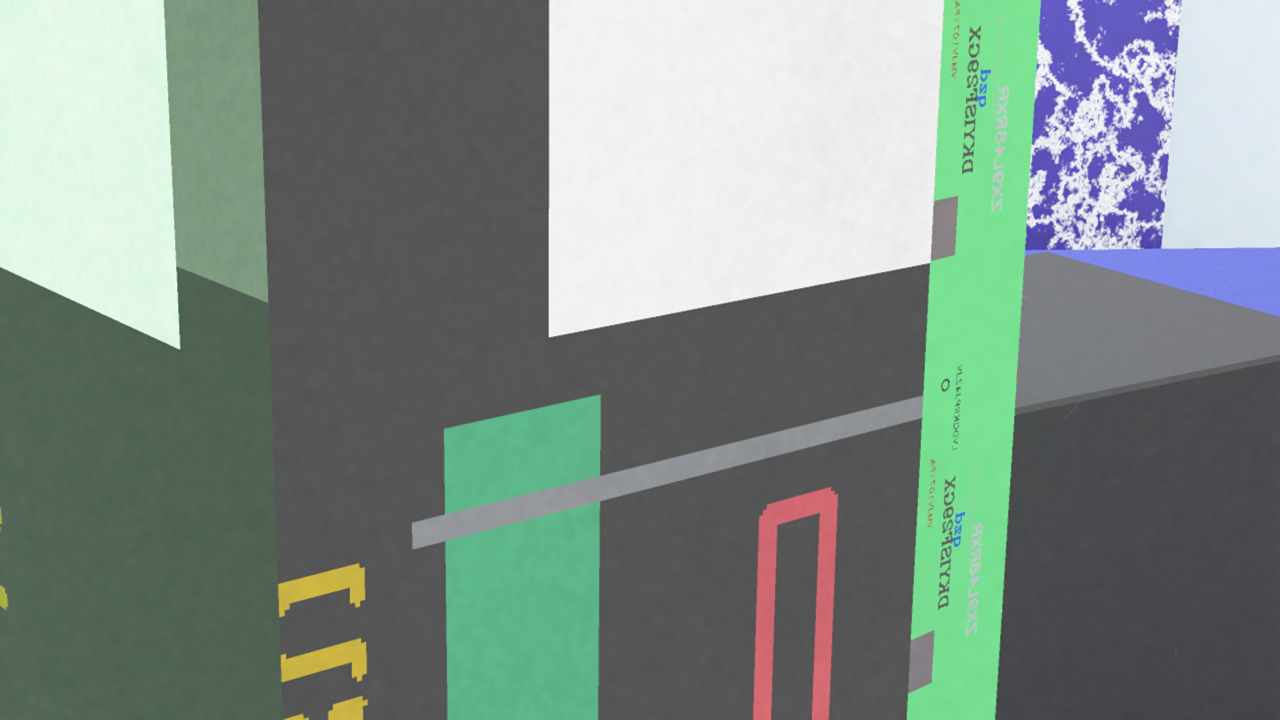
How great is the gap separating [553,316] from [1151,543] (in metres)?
0.24

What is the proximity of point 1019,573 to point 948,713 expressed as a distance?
60 mm

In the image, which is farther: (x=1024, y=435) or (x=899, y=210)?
(x=1024, y=435)

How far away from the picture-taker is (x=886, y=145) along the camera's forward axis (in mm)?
152

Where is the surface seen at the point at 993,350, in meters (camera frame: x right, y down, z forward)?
(0.045, -0.001, 0.272)

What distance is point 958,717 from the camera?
284 mm

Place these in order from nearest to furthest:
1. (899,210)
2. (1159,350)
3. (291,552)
1. (291,552)
2. (899,210)
3. (1159,350)

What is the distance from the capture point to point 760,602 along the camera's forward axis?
0.15 m

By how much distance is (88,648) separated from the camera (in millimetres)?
152

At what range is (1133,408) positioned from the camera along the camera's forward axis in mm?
343

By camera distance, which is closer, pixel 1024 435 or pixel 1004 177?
pixel 1004 177

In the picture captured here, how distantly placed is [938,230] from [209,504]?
0.468 ft

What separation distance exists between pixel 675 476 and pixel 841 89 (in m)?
0.03

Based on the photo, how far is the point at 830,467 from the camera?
156 millimetres

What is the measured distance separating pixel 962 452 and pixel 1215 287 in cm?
45.8

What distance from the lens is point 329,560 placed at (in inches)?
5.11

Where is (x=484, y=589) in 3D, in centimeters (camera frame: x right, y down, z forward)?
(-1.0, 1.5, 13.8)

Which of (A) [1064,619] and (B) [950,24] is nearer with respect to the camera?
(B) [950,24]

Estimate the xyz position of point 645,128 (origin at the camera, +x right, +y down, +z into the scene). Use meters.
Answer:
(0.000, -0.015, 0.138)

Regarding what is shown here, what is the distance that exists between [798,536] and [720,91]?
0.03 meters

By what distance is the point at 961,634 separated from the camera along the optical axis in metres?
0.28

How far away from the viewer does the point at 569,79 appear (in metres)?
0.13

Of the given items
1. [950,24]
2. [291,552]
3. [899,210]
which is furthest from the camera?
[950,24]
